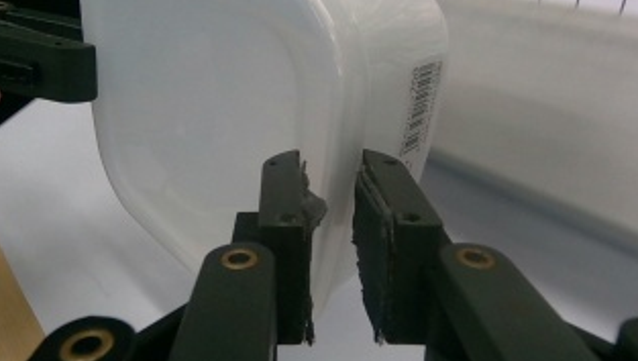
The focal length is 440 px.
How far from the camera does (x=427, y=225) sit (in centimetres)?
7.3

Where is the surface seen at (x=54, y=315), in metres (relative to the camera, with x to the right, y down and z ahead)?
(-0.177, 0.090, 0.287)

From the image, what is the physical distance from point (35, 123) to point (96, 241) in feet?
0.666

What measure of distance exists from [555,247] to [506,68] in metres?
0.122

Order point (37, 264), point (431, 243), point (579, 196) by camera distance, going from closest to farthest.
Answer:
point (431, 243)
point (579, 196)
point (37, 264)

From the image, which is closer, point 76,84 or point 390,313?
point 390,313

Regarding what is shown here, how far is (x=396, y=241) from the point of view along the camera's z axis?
7.3 centimetres

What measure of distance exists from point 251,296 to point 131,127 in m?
0.142

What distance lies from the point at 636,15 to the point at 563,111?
0.312 feet

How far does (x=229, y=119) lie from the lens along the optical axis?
14.2cm

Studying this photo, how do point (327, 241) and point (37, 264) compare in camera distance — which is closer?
point (327, 241)

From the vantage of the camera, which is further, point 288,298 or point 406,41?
point 406,41

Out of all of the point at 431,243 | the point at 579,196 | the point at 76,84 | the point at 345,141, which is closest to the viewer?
the point at 431,243

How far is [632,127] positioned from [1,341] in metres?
0.426

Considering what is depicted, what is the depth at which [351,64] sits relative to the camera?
0.094 meters

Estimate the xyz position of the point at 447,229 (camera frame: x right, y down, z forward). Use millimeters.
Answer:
(71, 27, 252)

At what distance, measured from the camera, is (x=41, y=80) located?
6.21 inches

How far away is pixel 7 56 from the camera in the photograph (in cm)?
15.5

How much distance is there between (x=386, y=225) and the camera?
0.077 meters

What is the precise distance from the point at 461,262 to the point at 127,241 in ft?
0.944

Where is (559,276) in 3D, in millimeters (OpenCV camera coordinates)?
(117, 46, 225)

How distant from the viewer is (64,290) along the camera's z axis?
0.297 m

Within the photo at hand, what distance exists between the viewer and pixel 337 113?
0.316 ft
